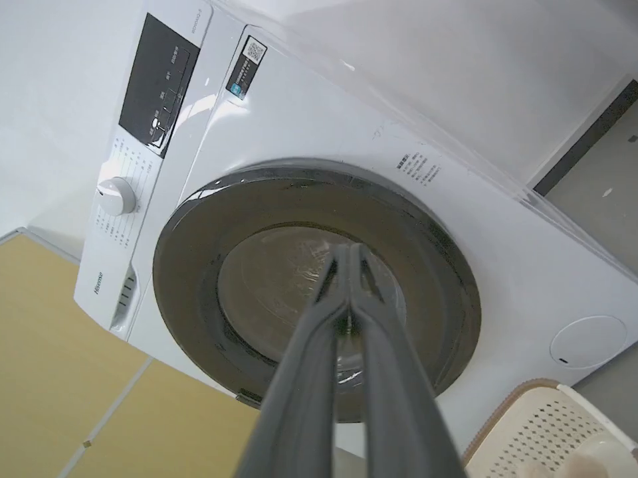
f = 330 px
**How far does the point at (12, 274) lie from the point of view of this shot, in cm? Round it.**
approximately 117 cm

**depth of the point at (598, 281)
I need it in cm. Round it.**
approximately 42 cm

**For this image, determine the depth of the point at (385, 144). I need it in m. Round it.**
approximately 0.38 m

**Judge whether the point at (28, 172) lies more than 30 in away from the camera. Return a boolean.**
true

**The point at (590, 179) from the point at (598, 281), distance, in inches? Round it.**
approximately 18 in

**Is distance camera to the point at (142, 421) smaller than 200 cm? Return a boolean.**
true

